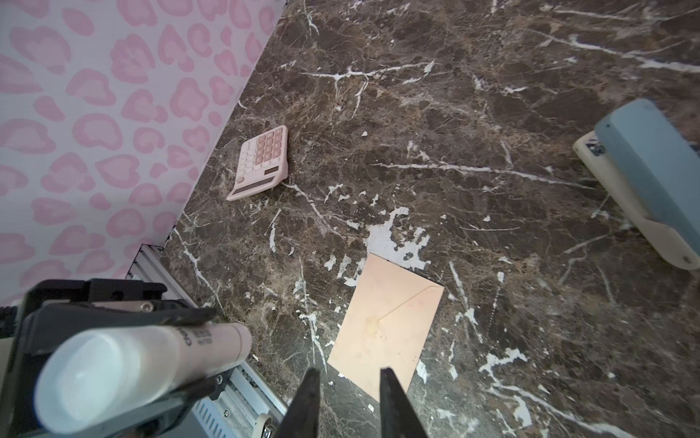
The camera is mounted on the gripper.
the white glue stick near (144,371) camera range (centimetres):
7.8
estimated depth of the spot at pixel (348,376) (centimetres):
33.9
depth reading for the pink calculator near (261,162) (centimetres):
47.7
